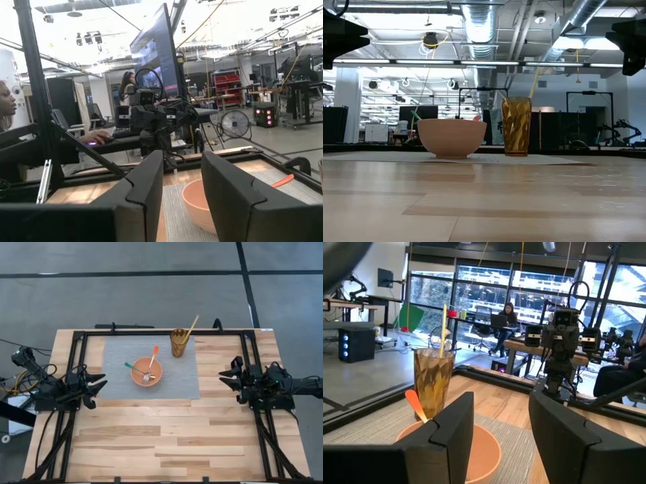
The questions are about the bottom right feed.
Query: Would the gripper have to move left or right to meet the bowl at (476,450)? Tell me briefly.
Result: For alignment with the bowl at (476,450), the direction of travel is left.
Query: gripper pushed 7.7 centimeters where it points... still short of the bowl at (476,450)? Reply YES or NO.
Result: YES
